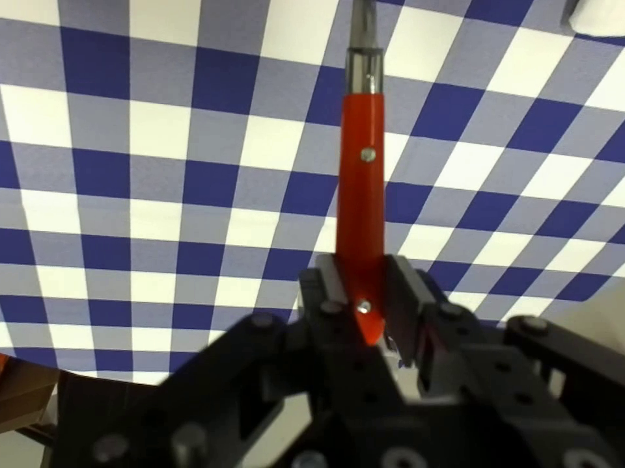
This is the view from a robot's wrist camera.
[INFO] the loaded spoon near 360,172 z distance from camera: 16 centimeters
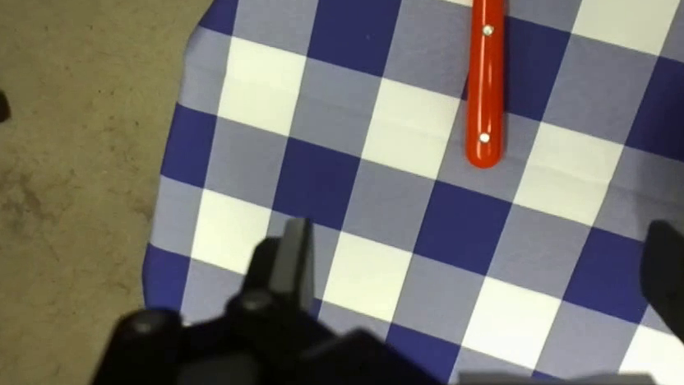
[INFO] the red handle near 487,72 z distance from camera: 28 centimeters
